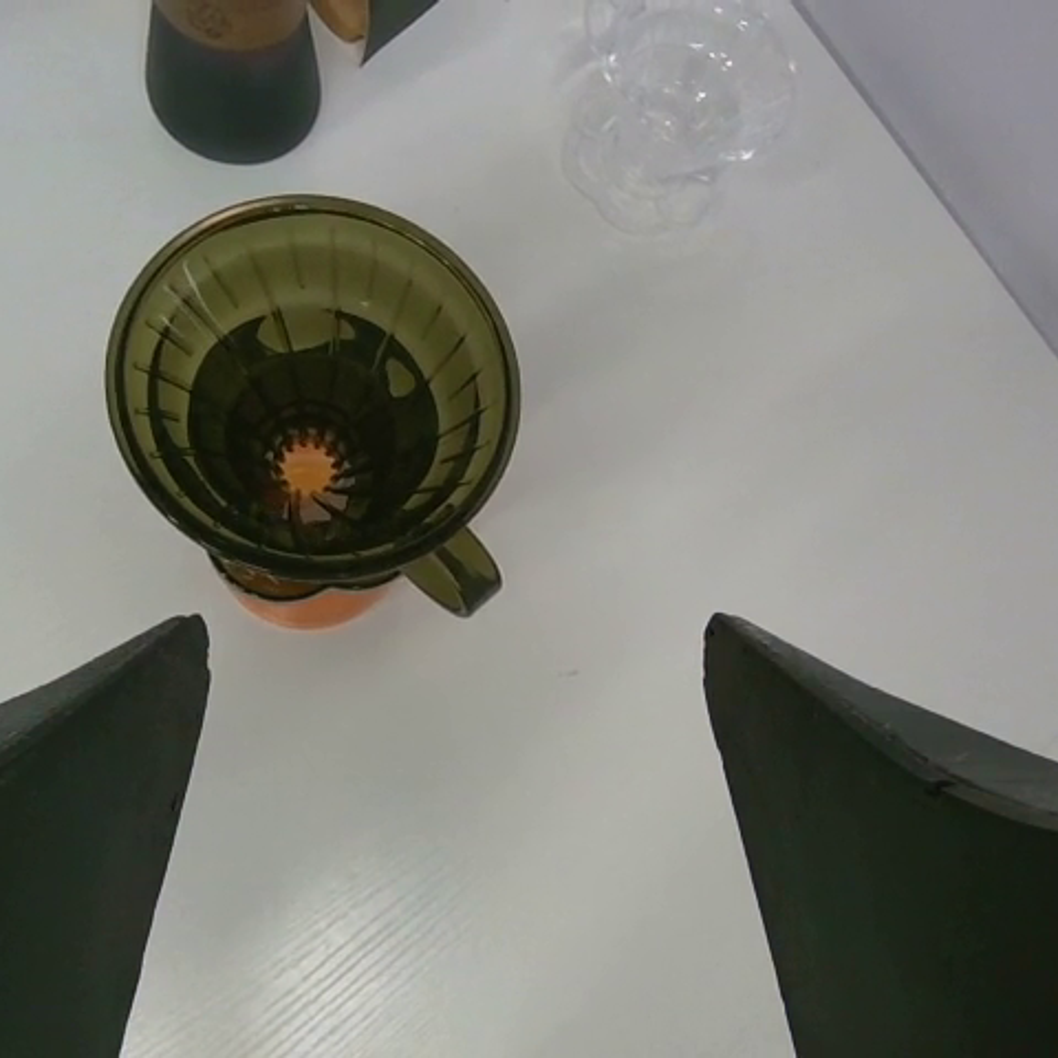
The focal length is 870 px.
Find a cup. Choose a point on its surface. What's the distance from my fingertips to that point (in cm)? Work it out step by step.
Where the fingertips would meet: pixel (452, 632), depth ≈ 14.9 cm
Cup: pixel (314, 364), depth ≈ 27.2 cm
Ahead = object depth - fingertip depth = 27.2 - 14.9 = 12.3 cm
Right of the fingertips ≈ -4.5 cm
Down from the fingertips ≈ -7.0 cm
Total distance = √(ahead² + right² + down²) = √(12.3² + (-4.5)² + (-7.0)²) = 14.9 cm
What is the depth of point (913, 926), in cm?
8.1
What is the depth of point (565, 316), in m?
0.47
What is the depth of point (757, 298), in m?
0.50
